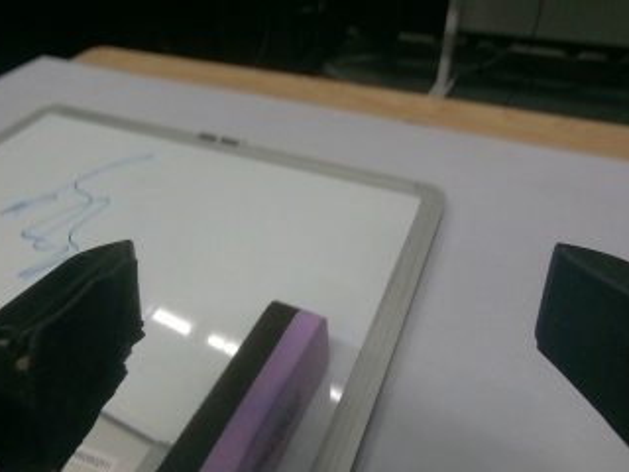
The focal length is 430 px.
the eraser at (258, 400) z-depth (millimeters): 176
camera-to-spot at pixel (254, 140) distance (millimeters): 416
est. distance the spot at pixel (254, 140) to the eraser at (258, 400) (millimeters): 291
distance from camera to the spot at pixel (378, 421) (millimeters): 223
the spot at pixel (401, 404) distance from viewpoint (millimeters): 228
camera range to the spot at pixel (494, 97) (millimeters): 1676
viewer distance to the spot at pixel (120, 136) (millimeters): 419
